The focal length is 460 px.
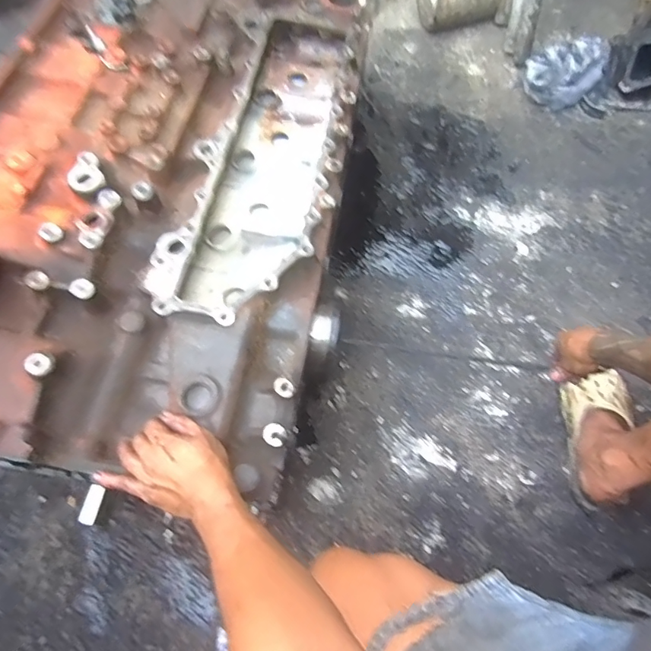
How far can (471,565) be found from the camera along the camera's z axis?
2.319ft

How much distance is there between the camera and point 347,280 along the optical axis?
0.951 metres

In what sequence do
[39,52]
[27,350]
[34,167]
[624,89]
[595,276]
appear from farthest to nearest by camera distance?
[624,89] > [595,276] > [39,52] > [34,167] > [27,350]

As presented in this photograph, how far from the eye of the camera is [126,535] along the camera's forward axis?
0.790 metres

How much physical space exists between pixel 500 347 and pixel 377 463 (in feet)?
1.035

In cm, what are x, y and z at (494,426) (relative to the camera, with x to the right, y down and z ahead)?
(29.7, 17.6, 79.1)

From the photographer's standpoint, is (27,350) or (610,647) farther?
(27,350)

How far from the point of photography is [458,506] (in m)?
0.744

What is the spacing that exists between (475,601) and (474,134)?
987mm

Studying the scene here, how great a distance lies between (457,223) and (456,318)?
227 millimetres

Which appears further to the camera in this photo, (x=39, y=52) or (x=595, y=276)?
(x=595, y=276)

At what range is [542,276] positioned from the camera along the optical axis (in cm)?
89.8

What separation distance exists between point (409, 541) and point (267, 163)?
666 millimetres

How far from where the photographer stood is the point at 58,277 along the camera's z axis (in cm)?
59.9

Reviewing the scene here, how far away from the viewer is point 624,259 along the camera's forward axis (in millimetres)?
873

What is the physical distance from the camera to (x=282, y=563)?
37.8 cm

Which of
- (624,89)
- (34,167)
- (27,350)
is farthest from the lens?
(624,89)

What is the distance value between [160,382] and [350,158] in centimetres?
72.5

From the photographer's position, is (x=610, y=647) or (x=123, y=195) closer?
(x=610, y=647)

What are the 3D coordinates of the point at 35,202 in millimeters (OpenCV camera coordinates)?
(-398, -170, 649)

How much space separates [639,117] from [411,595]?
112.6 centimetres

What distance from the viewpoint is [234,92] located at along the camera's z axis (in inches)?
30.26

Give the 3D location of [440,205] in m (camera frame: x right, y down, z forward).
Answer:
(0.257, -0.267, 1.000)
